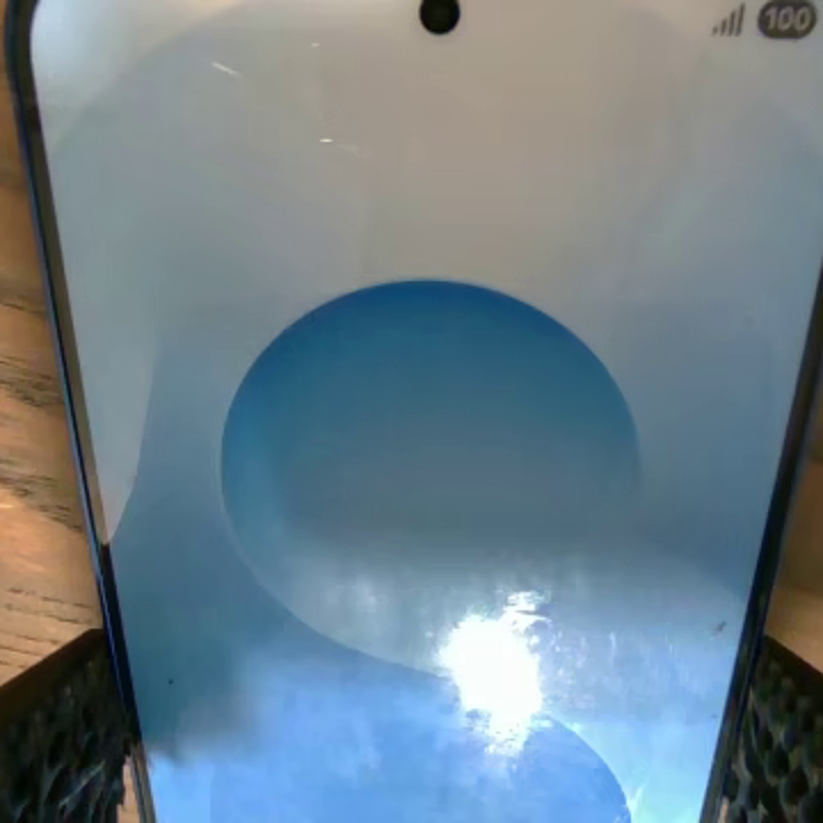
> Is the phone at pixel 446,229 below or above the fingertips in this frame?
Above.
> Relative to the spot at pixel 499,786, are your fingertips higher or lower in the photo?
Higher.
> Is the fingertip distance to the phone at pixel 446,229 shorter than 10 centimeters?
Yes.
